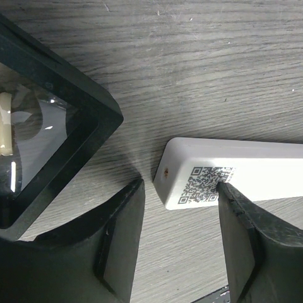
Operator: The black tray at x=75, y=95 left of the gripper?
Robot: Yes.
